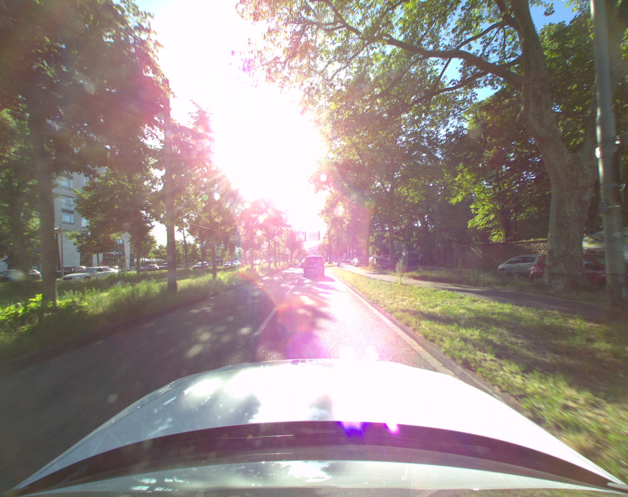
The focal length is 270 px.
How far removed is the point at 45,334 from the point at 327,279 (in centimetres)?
1650

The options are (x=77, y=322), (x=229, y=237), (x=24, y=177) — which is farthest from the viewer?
(x=229, y=237)

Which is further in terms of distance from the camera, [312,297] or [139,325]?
[312,297]

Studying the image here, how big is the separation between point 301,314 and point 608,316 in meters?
6.25

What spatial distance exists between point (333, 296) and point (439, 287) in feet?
13.5

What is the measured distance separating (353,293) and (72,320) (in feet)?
30.1

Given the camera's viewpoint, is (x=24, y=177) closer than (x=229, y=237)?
Yes

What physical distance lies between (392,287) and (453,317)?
553 cm

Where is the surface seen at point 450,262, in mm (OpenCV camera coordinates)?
(17470, 1838, 35098)

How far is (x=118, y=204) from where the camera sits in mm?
24186

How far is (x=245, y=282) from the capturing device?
1659 centimetres

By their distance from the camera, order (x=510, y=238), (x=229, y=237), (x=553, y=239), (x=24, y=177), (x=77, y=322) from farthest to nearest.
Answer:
(x=229, y=237)
(x=510, y=238)
(x=553, y=239)
(x=24, y=177)
(x=77, y=322)

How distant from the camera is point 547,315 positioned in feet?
18.9

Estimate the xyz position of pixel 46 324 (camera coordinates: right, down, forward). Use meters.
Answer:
(-5.20, 1.45, 5.15)

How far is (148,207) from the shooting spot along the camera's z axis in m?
26.2

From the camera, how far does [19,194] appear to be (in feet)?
50.0

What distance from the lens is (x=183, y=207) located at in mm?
33656

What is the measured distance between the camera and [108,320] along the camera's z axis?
19.8 feet

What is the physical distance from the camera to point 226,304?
929cm

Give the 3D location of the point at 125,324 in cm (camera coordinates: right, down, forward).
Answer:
(-424, 169, 599)

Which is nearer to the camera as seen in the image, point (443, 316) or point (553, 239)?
point (443, 316)

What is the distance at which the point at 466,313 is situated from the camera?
6.27 metres

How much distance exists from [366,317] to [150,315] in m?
5.57
